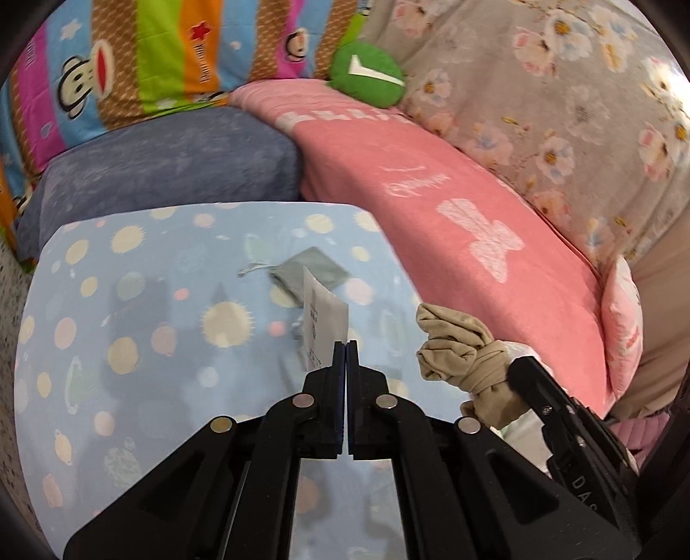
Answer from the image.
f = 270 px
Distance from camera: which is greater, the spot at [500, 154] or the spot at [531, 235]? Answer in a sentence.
The spot at [500, 154] is the farther one.
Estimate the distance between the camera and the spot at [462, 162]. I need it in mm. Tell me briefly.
About 861 millimetres from the camera.
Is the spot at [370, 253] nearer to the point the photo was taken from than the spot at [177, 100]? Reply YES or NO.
YES.
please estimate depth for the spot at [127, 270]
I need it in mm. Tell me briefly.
Around 288 millimetres.
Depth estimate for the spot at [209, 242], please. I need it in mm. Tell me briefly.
Around 363 millimetres.
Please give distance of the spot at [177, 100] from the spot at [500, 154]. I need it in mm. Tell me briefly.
Roughly 1207 millimetres.
